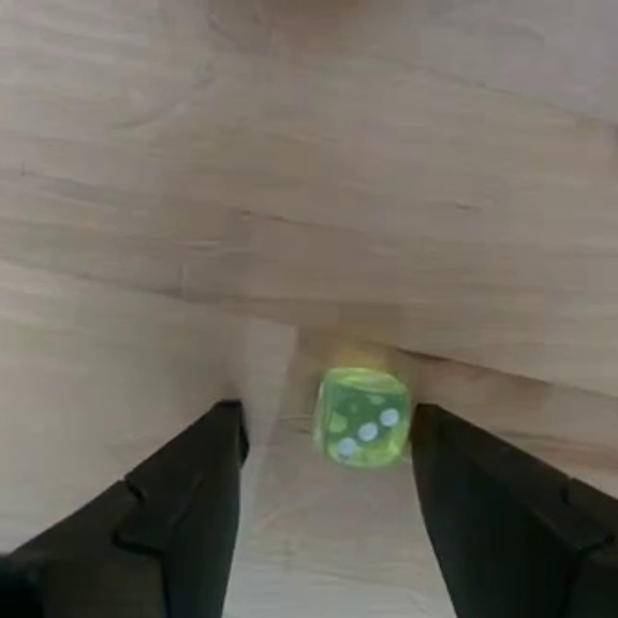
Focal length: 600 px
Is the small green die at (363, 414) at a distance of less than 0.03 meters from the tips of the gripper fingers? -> yes
